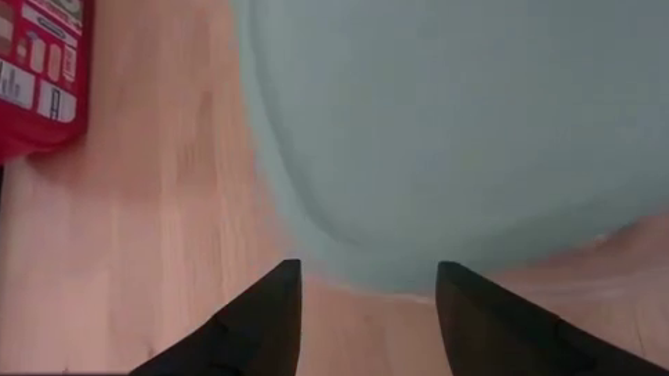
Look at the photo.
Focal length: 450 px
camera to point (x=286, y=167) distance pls ~23.3 cm
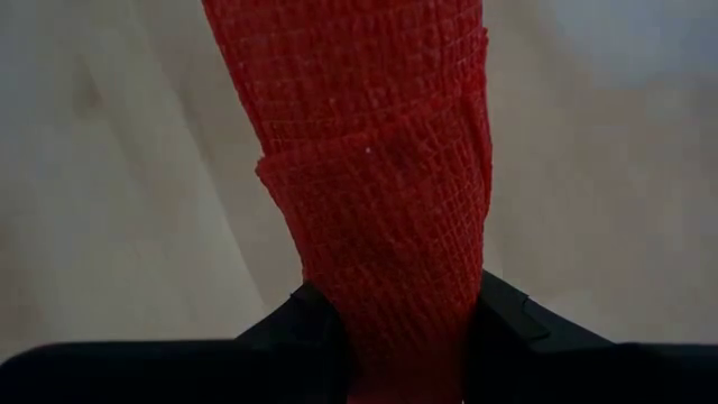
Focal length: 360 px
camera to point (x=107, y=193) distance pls ~21.4 cm
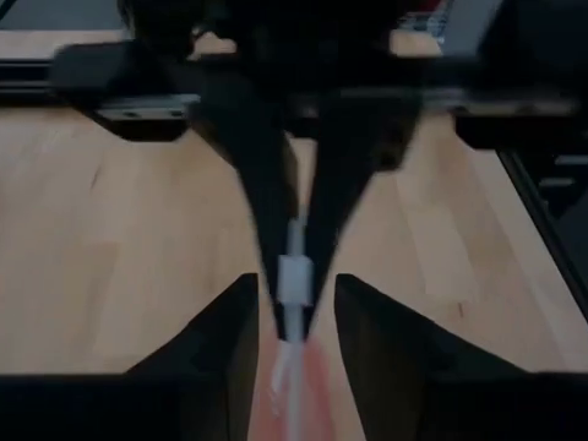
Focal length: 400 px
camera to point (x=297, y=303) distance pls ~12.5 cm
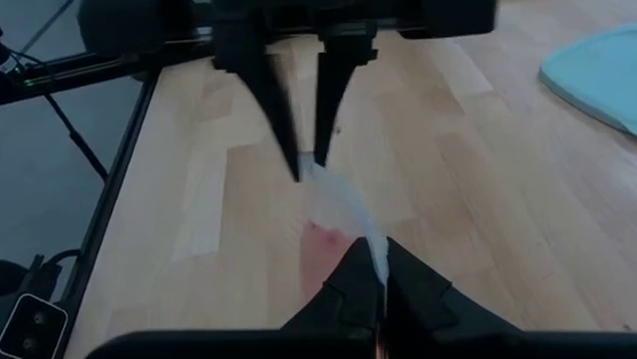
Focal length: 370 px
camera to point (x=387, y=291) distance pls ~8.1 cm
